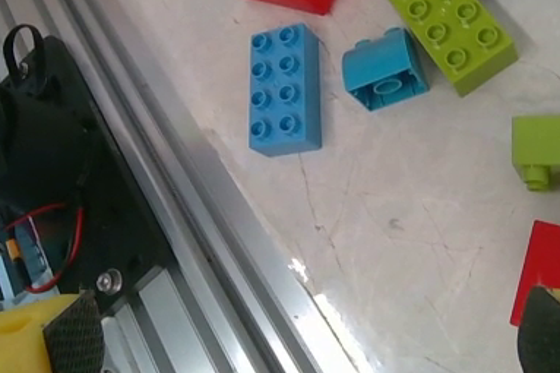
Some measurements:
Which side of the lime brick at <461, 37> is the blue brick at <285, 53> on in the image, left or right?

left

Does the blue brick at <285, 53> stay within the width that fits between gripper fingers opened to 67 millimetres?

yes

